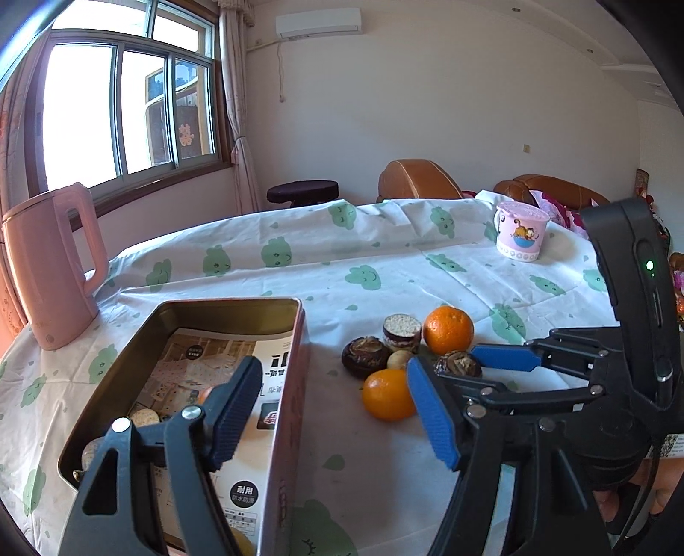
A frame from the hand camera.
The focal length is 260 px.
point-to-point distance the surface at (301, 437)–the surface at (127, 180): 152.2 centimetres
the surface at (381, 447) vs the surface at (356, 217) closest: the surface at (381, 447)
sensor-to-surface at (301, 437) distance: 15.4 centimetres
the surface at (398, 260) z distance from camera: 36.9 centimetres
